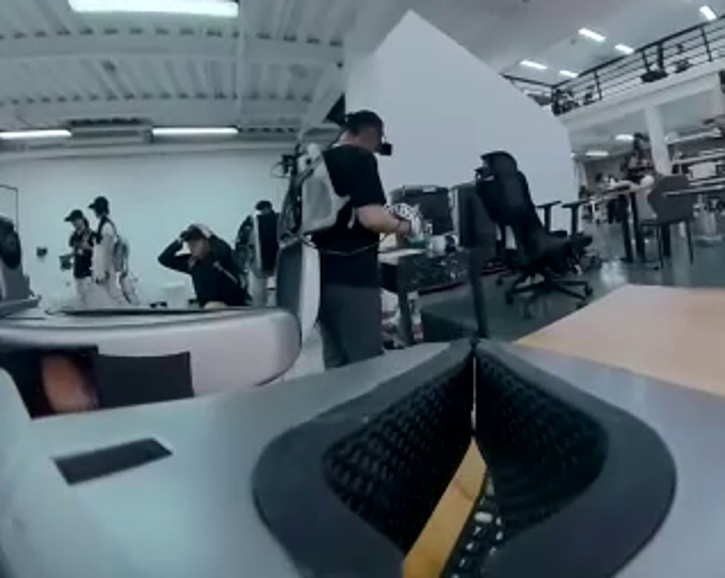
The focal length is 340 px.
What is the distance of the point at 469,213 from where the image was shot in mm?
3683

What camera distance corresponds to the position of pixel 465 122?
3.675m

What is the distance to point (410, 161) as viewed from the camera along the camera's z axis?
3397mm

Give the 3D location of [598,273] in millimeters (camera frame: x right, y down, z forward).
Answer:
(2095, -33, 2701)

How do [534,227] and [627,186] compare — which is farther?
[627,186]

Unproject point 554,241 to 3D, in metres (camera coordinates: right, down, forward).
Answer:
(1.256, -0.268, 2.055)

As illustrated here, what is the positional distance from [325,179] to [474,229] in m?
2.650

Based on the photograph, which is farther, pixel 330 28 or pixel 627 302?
pixel 330 28

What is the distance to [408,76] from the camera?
3.282 metres

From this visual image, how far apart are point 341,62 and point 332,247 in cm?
277.8

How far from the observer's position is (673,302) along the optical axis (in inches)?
27.31

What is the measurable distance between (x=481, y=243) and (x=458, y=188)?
67.6 cm

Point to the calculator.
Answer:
[472, 542]

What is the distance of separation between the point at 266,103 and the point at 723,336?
17.497 ft

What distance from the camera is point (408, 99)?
3293 mm

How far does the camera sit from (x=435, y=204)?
3342mm

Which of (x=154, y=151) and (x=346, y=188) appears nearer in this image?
(x=346, y=188)

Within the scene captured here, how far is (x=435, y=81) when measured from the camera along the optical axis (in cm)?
344.9
